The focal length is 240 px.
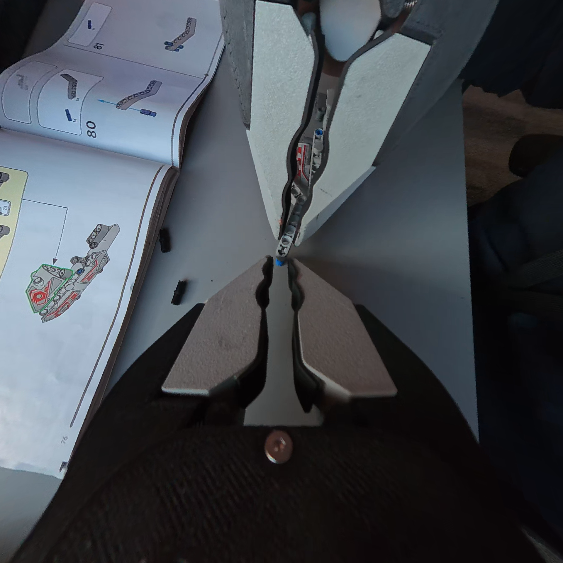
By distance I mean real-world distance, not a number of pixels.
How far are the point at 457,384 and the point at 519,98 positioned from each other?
198.7 centimetres

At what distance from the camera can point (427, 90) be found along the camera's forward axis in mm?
88

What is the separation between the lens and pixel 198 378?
6.7 cm

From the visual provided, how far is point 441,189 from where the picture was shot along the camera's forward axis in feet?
0.65

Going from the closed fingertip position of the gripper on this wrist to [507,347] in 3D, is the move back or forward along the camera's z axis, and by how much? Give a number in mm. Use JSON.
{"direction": "forward", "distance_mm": 23}

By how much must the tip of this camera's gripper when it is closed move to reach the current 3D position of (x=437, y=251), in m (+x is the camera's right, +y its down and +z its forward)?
(0.123, -0.009, 0.033)

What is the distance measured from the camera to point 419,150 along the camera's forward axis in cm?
20.7

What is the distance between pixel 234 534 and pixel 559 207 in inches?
10.59

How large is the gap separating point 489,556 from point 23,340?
0.21 meters

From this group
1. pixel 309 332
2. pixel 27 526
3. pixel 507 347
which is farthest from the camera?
pixel 507 347

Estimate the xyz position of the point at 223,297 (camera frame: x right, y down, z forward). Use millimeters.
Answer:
(-24, 7, 99)

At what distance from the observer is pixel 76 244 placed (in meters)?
0.15

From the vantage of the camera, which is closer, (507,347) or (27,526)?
(27,526)

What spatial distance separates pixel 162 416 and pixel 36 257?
0.519 feet

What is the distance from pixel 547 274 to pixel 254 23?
0.23 metres

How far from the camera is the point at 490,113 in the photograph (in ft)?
4.15

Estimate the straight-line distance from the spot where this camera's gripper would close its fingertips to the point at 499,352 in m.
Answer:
0.18

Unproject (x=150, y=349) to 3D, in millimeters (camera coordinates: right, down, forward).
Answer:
(-42, 22, 76)

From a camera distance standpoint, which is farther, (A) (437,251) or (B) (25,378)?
(A) (437,251)

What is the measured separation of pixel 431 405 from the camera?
0.201 ft

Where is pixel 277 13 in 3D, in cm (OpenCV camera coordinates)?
(-0.2, -9.5, 8.4)

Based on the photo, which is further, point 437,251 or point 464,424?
point 437,251

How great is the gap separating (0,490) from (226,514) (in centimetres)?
17.5

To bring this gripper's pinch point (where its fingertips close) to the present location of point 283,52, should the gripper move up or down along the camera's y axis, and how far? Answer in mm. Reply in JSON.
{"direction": "up", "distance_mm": 72}

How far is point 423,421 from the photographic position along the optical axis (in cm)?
5.8

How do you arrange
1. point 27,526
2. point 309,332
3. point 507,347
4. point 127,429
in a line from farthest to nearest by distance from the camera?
point 507,347
point 27,526
point 309,332
point 127,429

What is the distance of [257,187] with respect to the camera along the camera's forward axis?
0.18 m
